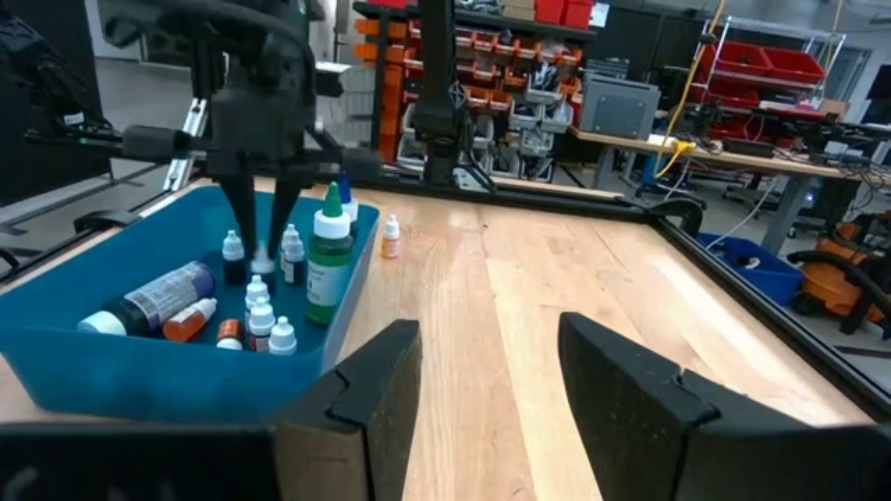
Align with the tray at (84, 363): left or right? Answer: Left
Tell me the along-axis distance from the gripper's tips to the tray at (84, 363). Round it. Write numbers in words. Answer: Ten centimetres
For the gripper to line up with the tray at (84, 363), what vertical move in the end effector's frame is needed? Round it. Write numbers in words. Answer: Down by eight centimetres
